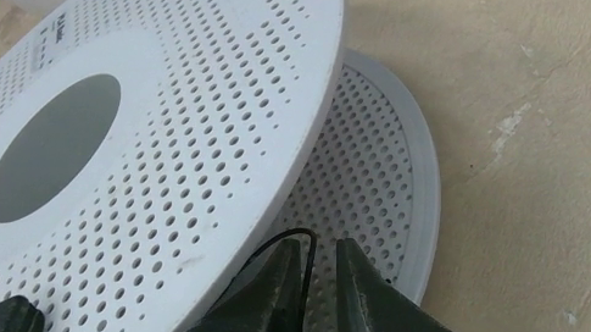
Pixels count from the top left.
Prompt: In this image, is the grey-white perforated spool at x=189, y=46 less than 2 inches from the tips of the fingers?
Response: no

